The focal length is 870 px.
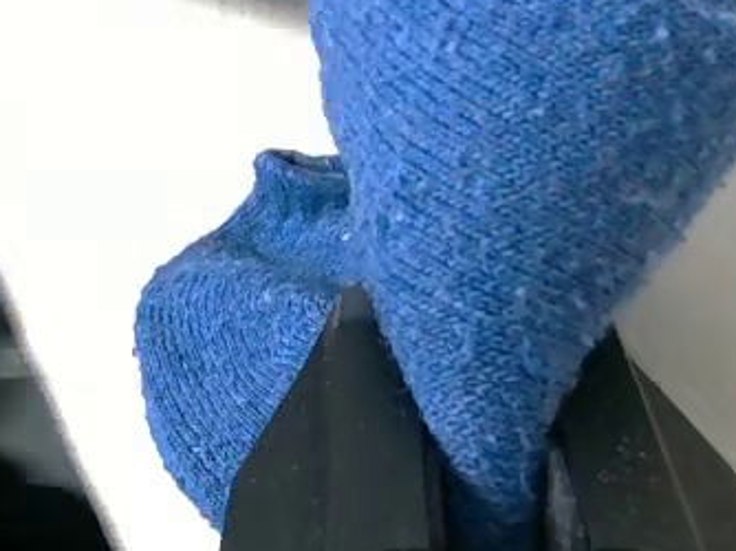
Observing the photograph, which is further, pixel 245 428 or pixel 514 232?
pixel 245 428

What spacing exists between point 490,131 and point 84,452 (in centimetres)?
18.9

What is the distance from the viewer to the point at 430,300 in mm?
64

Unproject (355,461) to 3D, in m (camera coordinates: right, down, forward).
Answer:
(-0.001, 0.013, 0.064)

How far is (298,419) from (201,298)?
0.161 ft

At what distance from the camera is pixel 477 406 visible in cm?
6.3

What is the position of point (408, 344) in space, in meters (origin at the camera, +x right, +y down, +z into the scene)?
(0.003, 0.005, 0.067)

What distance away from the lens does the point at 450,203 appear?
6.3cm

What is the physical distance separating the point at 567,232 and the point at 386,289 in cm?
1.5

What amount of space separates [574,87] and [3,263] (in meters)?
0.26

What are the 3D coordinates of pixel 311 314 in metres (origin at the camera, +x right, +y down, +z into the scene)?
(-0.006, 0.004, 0.100)

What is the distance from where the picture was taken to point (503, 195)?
0.201 feet

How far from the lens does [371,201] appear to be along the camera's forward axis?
0.227ft

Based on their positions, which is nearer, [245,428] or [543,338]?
[543,338]

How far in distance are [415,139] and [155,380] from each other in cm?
6.5

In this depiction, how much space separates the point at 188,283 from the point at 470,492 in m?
0.06

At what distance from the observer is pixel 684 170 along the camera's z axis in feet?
0.21

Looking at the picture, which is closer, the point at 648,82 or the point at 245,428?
the point at 648,82

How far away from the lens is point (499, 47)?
0.06 metres

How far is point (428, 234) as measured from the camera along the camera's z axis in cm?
6.4

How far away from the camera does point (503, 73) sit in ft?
0.20
